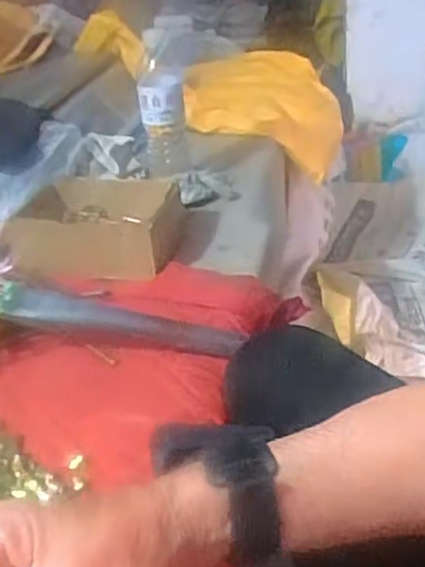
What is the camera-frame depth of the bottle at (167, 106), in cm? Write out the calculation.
Opposite edges: (164, 14), (162, 178)
Physical size across the line of sight ~ 22.5 cm
Size in pixels = sqrt((164 - 162)**2 + (178 - 14)**2) = 164 px
Focal length ~ 670 px
Depth = focal length * physical size / size in pixels = 670 * 22.5 / 164 = 91.9 cm
